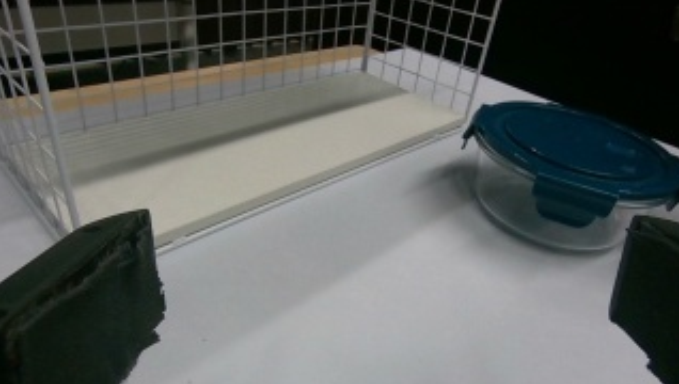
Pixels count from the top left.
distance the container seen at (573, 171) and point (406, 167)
14.8cm
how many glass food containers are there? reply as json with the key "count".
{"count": 1}
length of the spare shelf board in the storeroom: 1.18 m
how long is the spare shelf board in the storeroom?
the spare shelf board is 1.18 m long.
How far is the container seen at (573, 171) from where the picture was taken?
30.9cm
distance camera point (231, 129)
41.2cm
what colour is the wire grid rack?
the wire grid rack is white.
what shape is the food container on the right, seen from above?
round
